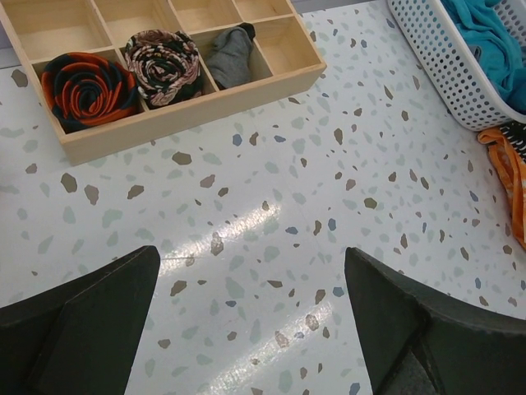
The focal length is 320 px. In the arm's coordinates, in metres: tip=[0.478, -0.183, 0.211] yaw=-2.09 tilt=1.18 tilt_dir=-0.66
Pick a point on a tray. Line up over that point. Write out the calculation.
Tray: at (44, 29)
Spot straight below the gripper: (194, 281)
Gap right in the picture: about -0.172 m
Gap up in the picture: about 0.248 m
Picture right, in the arm's axes = (cos(yaw), sin(yaw)) = (cos(-2.09), sin(-2.09)) = (-0.496, -0.868)
Picture up, in the arm's axes = (-sin(yaw), cos(yaw)) = (0.868, -0.496)
Move = gap right * picture right + gap up * picture up = -0.172 * (-0.496, -0.868) + 0.248 * (0.868, -0.496) = (0.301, 0.026) m
Goal = tip + move = (0.478, -0.183) + (0.301, 0.026) = (0.779, -0.157) m
Length of the move = sqrt(0.301^2 + 0.026^2) = 0.302 m
Lined up before the move (within 0.02 m)? 0.302 >= 0.02, so no
